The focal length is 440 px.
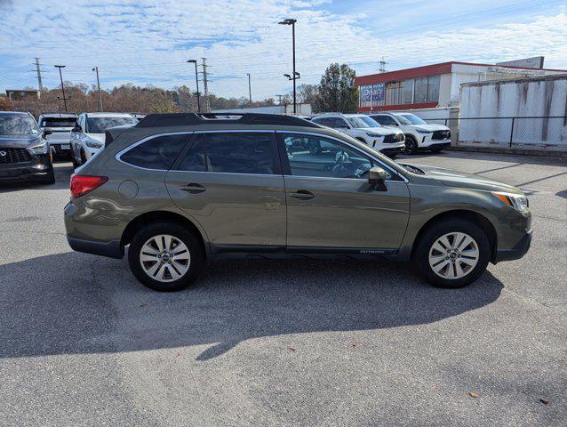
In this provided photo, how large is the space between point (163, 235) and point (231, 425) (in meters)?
2.25

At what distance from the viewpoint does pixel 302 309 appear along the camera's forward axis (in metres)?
4.12

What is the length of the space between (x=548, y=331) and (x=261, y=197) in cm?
278

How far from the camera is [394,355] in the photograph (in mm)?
3348

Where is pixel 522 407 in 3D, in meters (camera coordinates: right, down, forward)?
(1.49, 1.21, 2.75)

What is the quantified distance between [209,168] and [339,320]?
76.9 inches

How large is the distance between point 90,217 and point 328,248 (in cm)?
244

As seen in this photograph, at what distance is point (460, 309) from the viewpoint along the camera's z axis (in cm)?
412

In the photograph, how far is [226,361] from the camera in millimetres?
3283

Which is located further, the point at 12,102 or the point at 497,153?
the point at 12,102

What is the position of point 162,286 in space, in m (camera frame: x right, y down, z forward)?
(-1.24, 0.74, 4.50)

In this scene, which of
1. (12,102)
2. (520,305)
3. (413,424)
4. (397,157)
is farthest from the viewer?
(12,102)

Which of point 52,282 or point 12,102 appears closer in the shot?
point 52,282

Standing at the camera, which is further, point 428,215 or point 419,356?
point 428,215

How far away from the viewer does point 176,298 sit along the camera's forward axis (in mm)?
4398

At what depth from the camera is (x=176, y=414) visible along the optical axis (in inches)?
106

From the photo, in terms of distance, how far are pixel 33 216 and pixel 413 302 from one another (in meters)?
6.93

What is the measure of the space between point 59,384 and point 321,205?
8.69 feet

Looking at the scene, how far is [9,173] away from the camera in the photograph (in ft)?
33.8

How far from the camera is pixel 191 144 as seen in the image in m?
4.50

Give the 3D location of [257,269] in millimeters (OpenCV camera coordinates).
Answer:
(-308, 664, 5180)

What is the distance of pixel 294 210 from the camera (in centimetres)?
437

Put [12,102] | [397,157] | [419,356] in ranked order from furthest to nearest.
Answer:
[12,102] > [397,157] > [419,356]
